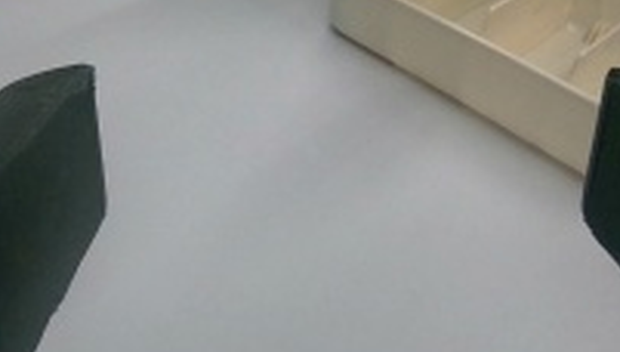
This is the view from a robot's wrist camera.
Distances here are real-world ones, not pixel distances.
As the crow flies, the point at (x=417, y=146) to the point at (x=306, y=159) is 2.4 inches.
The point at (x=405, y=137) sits 14.1 inches from the camera.
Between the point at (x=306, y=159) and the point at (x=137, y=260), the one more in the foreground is the point at (x=137, y=260).
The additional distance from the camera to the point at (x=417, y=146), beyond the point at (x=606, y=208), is 9.9 inches.
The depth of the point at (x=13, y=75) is 14.3 inches.
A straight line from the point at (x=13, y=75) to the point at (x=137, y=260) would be 5.8 inches long.
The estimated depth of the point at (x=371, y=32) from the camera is 15.4 inches.
